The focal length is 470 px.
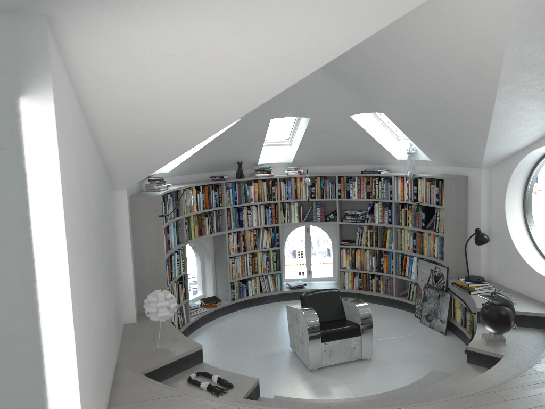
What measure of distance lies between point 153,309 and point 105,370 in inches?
37.5

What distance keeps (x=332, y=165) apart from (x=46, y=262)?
5819 millimetres

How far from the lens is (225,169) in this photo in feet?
24.4

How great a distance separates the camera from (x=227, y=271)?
7.22m

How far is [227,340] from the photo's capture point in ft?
20.6

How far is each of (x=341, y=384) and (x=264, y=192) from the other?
3290 millimetres

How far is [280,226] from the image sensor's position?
7.58 metres

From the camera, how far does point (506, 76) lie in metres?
3.66

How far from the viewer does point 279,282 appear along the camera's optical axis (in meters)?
7.70

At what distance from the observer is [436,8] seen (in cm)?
324

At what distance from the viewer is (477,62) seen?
362 centimetres

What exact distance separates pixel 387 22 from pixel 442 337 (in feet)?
15.3

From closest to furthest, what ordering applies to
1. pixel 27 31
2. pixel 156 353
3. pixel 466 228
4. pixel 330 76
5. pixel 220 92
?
pixel 27 31
pixel 220 92
pixel 156 353
pixel 330 76
pixel 466 228

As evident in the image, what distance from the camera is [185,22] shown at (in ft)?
8.37

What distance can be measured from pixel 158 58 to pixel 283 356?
415 centimetres

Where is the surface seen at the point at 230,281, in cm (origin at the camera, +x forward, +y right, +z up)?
(725, -65, -140)

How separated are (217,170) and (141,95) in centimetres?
413

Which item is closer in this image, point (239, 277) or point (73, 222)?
point (73, 222)

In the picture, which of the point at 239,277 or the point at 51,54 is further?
the point at 239,277

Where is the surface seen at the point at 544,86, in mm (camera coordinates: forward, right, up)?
(3916, 2259, 861)

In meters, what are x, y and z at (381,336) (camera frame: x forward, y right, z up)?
(6.22, 1.43, -1.93)

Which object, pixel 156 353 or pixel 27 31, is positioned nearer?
pixel 27 31

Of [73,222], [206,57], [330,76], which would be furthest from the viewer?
[330,76]
